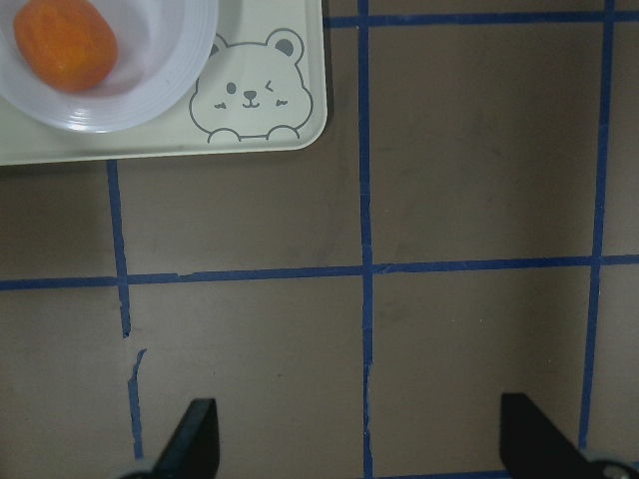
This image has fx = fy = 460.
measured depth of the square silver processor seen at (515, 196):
not visible
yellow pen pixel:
not in view
